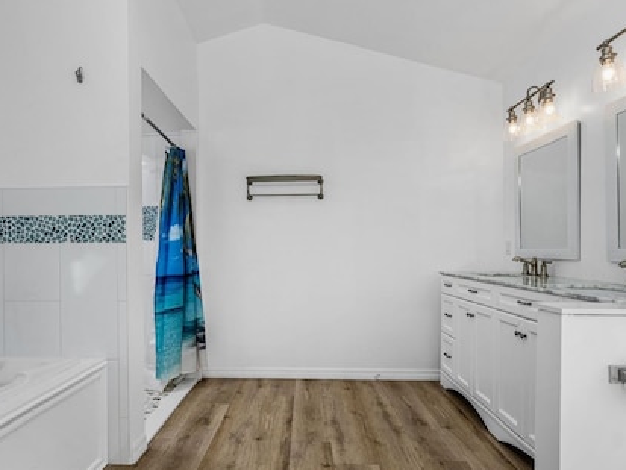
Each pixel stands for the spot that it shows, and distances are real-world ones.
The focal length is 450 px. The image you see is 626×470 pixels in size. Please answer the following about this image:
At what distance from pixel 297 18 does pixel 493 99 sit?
1578 millimetres

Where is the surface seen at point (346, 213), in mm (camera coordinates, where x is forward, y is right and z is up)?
(3475, 245, 162)

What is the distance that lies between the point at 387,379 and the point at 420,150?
5.78 feet

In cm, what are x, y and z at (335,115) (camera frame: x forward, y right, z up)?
(351, 16, 91)

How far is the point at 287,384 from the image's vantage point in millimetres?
3232

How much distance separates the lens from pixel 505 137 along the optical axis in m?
3.50

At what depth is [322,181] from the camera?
3.42 metres

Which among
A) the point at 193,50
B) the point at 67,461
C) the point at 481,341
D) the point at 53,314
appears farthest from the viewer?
the point at 193,50

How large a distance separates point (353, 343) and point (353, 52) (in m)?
2.23

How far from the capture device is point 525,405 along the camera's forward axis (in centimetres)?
207

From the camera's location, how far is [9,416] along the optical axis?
4.25 ft

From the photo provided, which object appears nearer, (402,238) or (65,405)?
(65,405)

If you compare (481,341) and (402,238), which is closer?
(481,341)

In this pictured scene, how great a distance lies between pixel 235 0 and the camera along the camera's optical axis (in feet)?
10.2

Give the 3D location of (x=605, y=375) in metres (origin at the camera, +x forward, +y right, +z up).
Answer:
(1.27, 0.78, -0.38)

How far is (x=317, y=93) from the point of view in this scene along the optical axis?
351cm

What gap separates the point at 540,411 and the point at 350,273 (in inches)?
83.9

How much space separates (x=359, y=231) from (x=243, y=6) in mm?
1815

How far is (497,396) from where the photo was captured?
2.35 metres

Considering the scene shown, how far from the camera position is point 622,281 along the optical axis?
224 centimetres

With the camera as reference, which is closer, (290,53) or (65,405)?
(65,405)

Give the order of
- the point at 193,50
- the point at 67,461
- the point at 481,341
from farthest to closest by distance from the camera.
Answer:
the point at 193,50, the point at 481,341, the point at 67,461

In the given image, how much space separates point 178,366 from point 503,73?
3.14 metres
